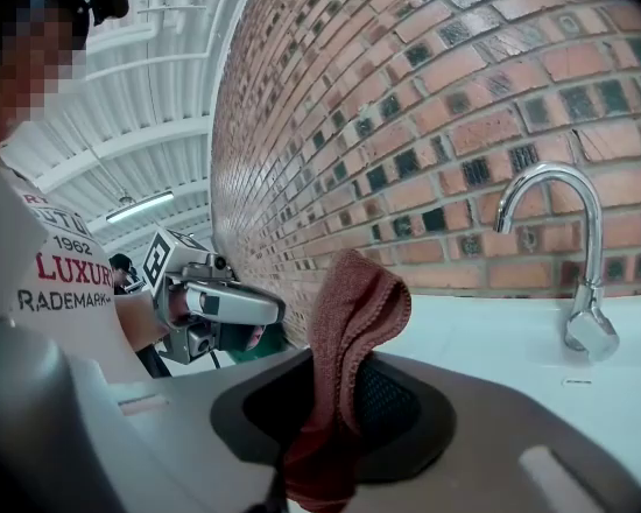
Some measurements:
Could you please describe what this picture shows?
A wide-angle view from a gripper shows a cloth hanging in front of a brick wall beside a white sink area, with a person in a printed white shirt holding another gripper-like device on the left.
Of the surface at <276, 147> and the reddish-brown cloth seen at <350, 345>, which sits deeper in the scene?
the surface at <276, 147>
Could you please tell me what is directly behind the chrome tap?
A brick wall
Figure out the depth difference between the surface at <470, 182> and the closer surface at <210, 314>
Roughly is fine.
approx. 0.06 m
